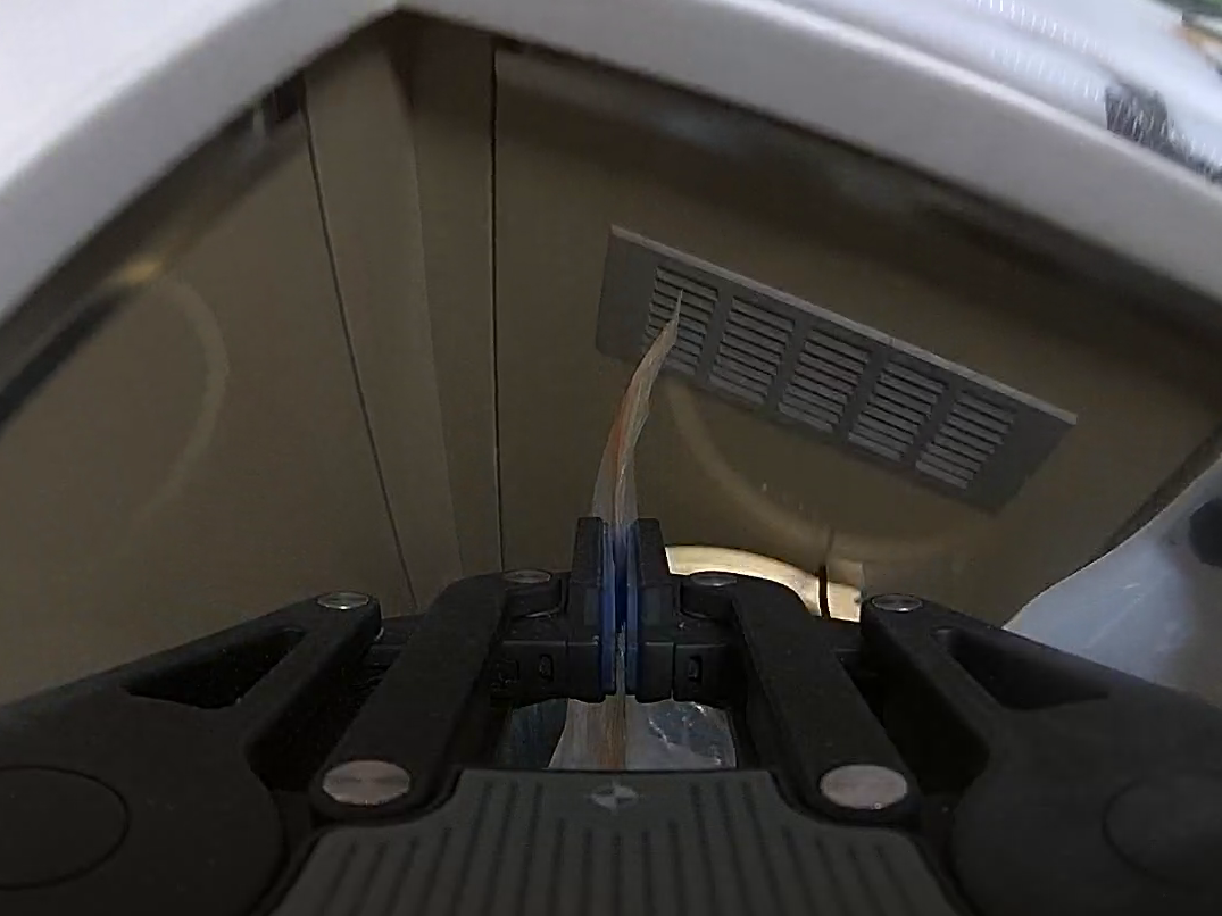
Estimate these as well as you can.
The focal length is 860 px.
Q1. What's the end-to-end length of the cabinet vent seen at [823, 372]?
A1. about 0.227 m

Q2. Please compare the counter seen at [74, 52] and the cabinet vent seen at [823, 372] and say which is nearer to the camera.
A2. the counter

